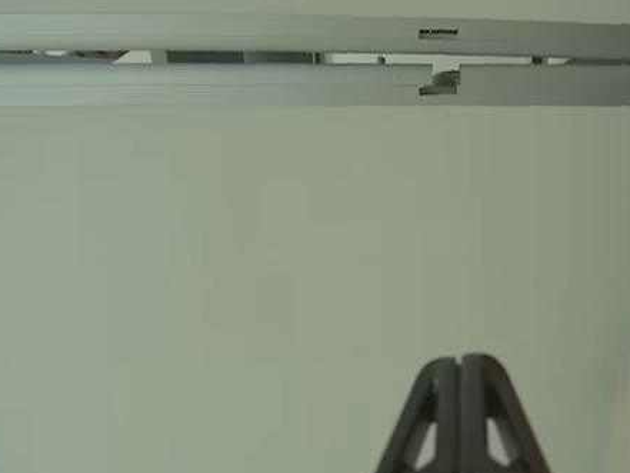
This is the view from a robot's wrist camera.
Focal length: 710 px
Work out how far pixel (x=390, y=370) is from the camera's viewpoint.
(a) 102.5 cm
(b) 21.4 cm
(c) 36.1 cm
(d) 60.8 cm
(d) 60.8 cm
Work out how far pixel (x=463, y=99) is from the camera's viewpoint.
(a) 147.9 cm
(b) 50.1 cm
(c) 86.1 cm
(b) 50.1 cm
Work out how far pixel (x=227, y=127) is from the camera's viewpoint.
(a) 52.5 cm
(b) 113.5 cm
(a) 52.5 cm
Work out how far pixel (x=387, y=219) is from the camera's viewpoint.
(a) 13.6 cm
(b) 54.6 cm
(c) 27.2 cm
(b) 54.6 cm
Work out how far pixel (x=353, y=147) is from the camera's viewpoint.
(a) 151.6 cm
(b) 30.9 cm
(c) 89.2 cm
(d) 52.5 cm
(d) 52.5 cm
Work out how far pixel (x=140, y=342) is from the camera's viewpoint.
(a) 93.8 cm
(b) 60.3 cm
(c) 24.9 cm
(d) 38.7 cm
(b) 60.3 cm
